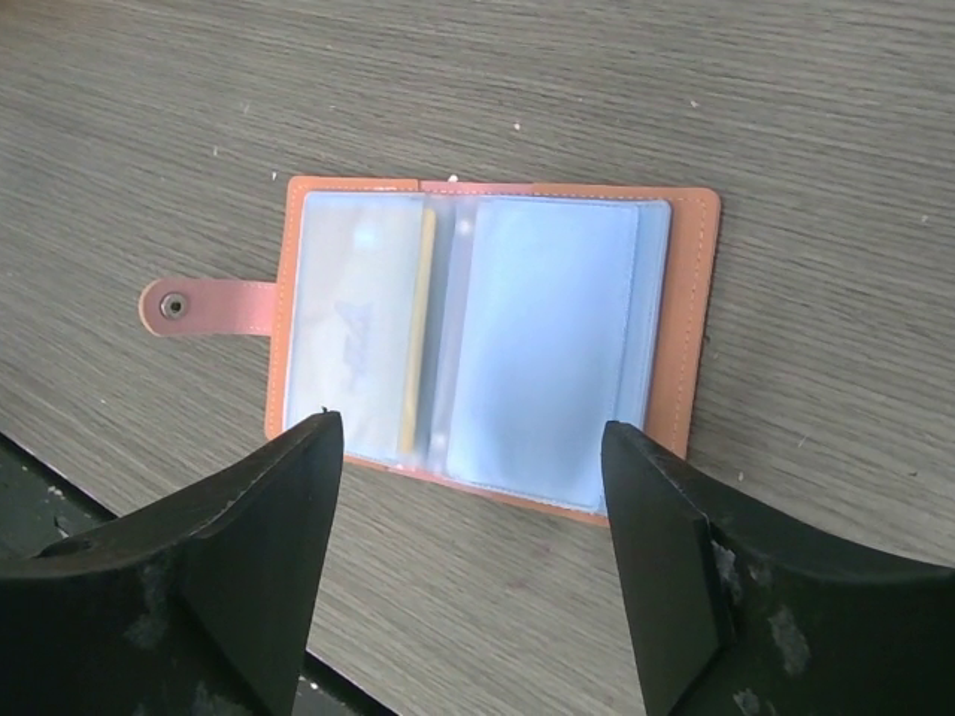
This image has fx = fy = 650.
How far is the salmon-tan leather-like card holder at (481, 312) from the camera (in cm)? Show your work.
True size ≈ 10.3 cm
Opposite edges: (423, 478), (432, 181)
Size in pixels = √((432 − 423)² + (478 − 181)²) = 297 px
Distance = focal length × true size ÷ size in pixels = 650 × 10.3 ÷ 297 = 22.5 cm
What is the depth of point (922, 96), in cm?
16.8
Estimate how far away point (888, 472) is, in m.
0.172
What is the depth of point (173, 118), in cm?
28.1
